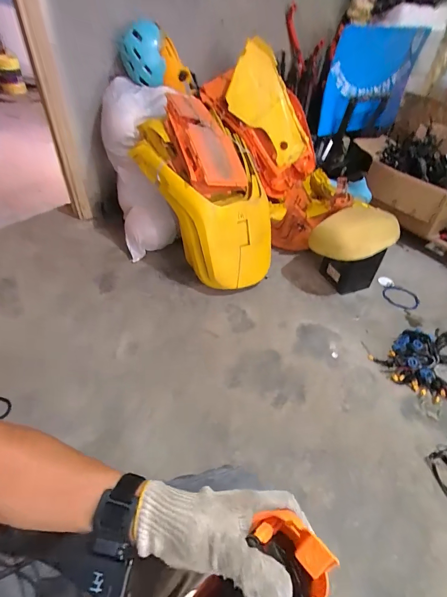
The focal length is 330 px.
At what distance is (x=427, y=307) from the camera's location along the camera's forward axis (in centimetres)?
140.1

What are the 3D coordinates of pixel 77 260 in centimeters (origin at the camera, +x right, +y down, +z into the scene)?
(-64.1, -16.6, 144.8)

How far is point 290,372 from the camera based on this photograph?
3.710 ft

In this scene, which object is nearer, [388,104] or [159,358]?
[159,358]

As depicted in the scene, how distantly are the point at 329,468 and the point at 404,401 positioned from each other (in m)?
0.35

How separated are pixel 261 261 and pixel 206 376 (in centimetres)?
56.6

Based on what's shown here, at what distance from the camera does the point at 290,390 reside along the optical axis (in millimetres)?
1065

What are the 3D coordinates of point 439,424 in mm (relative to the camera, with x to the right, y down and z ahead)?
(666, 386, 1019)

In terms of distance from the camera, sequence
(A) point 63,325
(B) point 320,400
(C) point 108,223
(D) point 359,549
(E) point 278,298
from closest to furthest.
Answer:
(D) point 359,549 < (B) point 320,400 < (A) point 63,325 < (E) point 278,298 < (C) point 108,223

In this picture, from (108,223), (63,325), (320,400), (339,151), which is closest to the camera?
(320,400)

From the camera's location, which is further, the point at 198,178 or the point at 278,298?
the point at 278,298

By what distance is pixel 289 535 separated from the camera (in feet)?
1.04

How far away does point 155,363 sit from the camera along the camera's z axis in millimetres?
1118

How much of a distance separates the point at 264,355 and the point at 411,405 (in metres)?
0.48

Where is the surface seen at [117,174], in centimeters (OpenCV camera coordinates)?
(-47.4, -55.6, 148.5)

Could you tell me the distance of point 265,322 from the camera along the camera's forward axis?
1.28 meters

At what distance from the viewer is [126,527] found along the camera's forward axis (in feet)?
1.00

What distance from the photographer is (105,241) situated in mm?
1561

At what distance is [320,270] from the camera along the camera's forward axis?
4.906 feet

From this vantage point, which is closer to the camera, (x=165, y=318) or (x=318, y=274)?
(x=165, y=318)

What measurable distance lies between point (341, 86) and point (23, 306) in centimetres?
231.2

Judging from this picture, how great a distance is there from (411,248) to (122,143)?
1.51m

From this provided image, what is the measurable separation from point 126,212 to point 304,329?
98.2 cm
